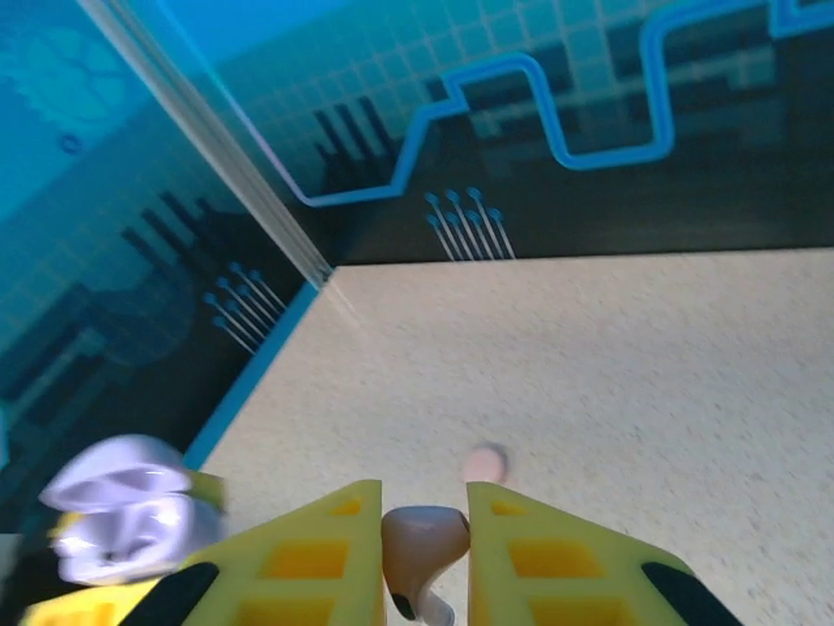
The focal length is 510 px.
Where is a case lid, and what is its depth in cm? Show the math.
Location: (123, 470)
Edges: (103, 439), (119, 505)
Size in pixels = √((119 − 103)² + (505 − 439)²) = 68 px
Actual size ≈ 2.2 cm
Distance from the camera = focal length × actual size ÷ size in pixels = 510 × 2.2 ÷ 68 = 16.5 cm
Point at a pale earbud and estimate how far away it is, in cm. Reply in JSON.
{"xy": [424, 537], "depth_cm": 8.8}
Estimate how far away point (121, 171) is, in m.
0.750
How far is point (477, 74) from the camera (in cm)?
58.4
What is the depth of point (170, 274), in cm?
81.4
